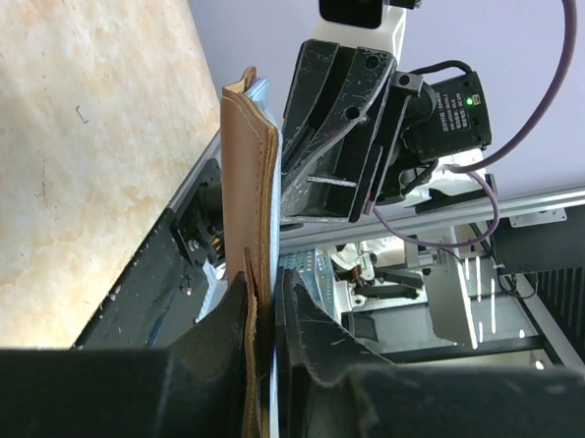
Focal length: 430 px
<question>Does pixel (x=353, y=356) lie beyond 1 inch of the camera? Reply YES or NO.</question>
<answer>YES</answer>
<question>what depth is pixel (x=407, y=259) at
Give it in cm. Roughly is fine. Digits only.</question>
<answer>110</answer>
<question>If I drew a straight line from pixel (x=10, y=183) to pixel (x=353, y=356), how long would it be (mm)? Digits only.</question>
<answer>249</answer>
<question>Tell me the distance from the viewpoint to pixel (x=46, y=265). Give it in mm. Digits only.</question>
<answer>262</answer>
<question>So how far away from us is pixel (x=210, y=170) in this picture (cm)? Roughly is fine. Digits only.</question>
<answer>58</answer>
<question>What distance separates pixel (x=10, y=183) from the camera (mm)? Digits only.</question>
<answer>244</answer>
